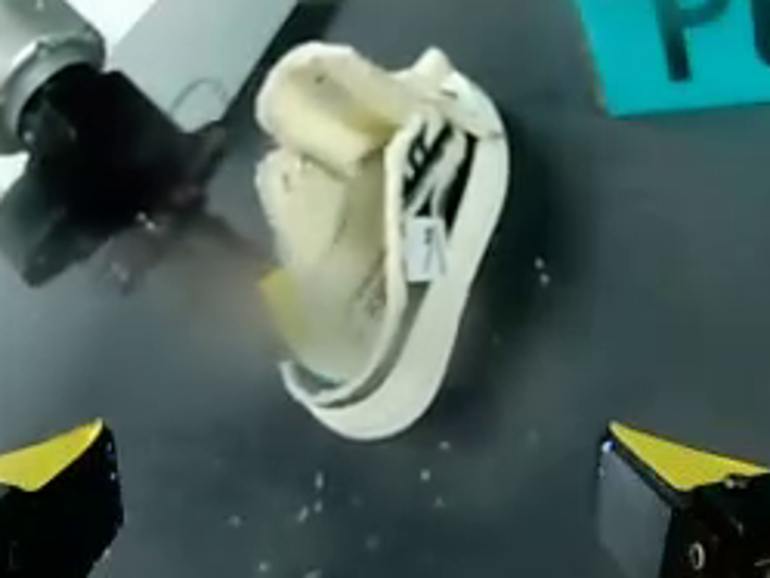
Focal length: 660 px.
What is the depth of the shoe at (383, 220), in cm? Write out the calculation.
Real span ≈ 19.6 cm
Edge pixels: (383, 72), (383, 434)
Span in the image = 434 - 72 = 362 px
Distance from the camera = focal length · real span / span in the image = 660 · 19.6 / 362 = 35.7 cm
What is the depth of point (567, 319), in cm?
33.3
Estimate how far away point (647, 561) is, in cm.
8.9
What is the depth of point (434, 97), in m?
0.39
